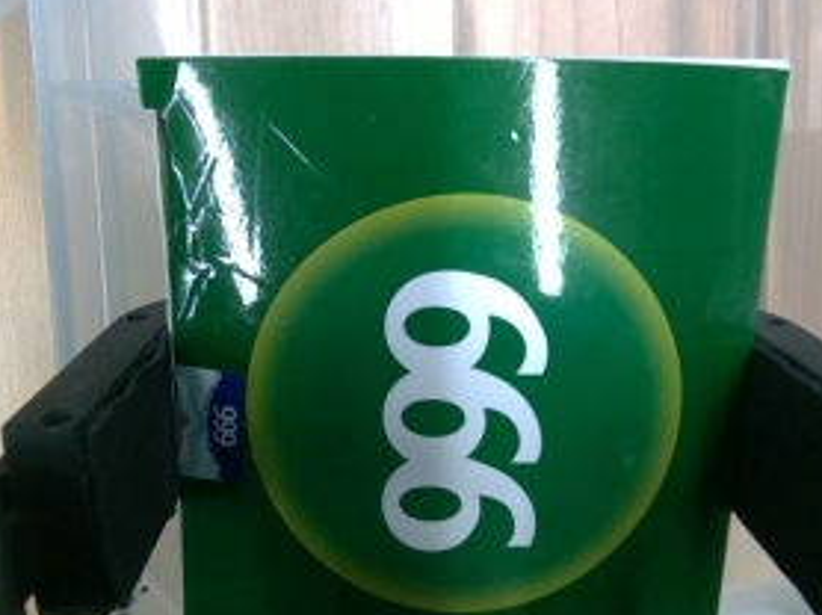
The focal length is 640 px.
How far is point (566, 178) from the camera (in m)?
0.07
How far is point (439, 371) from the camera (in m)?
0.08
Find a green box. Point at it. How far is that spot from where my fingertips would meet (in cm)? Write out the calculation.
Where the fingertips would meet: pixel (436, 341), depth ≈ 11.2 cm
Green box: pixel (471, 368), depth ≈ 7.7 cm
Forward = object depth - fingertip depth = 7.7 - 11.2 = -3.5 cm
Right of the fingertips ≈ 0.1 cm
Down from the fingertips ≈ 0.1 cm
Straight-line distance = √(forward² + right² + down²) = √((-3.5)² + 0.1² + 0.1²) = 3.5 cm
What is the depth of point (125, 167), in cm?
18.8
